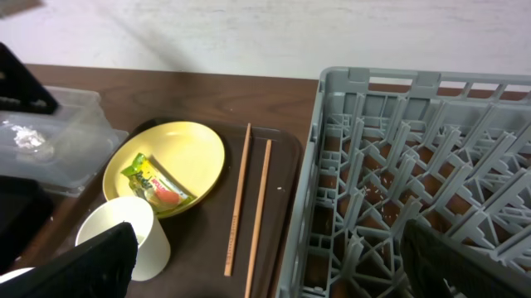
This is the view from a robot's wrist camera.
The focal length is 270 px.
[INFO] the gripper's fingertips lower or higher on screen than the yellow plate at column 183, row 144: lower
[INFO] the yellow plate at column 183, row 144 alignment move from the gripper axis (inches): left by 5.4, down by 4.5
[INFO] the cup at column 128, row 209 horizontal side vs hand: left
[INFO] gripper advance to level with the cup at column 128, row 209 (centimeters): 16.6
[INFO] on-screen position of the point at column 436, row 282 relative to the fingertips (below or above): below
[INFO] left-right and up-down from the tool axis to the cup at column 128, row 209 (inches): left by 5.9, down by 4.5
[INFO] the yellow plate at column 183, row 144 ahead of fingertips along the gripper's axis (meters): 0.345
